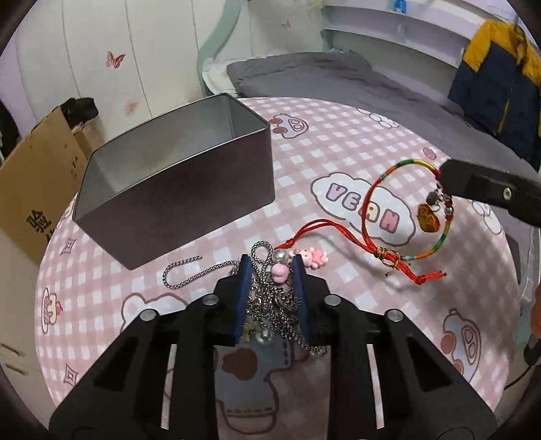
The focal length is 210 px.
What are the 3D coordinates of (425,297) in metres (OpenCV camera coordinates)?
(0.107, 0.062, 0.107)

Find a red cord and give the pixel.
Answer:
(317, 225)

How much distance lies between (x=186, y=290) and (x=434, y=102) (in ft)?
4.55

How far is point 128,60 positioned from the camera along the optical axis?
2.460ft

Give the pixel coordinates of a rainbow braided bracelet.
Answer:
(375,190)

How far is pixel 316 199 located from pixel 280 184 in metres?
0.04

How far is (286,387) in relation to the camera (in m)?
0.08

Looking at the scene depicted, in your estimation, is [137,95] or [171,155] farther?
[137,95]

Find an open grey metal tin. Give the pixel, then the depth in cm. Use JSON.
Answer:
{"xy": [169, 176], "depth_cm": 10.6}

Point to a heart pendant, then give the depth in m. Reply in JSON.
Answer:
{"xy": [429, 218], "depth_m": 0.091}

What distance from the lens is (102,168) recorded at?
145 mm

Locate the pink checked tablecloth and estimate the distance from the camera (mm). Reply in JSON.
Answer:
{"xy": [338, 142], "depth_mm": 222}

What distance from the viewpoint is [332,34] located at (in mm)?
1322

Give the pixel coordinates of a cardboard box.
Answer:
[37, 176]

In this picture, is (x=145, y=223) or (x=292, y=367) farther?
(x=145, y=223)

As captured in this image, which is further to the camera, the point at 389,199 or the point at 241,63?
the point at 241,63

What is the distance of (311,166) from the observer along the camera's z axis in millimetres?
197

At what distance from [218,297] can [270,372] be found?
0.195ft

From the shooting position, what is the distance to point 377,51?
111.1 centimetres

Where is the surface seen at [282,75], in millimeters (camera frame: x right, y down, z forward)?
(55, -716, 969)

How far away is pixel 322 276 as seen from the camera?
0.418ft

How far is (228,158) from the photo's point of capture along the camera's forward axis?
120 mm

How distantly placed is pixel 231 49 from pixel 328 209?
4.704 ft
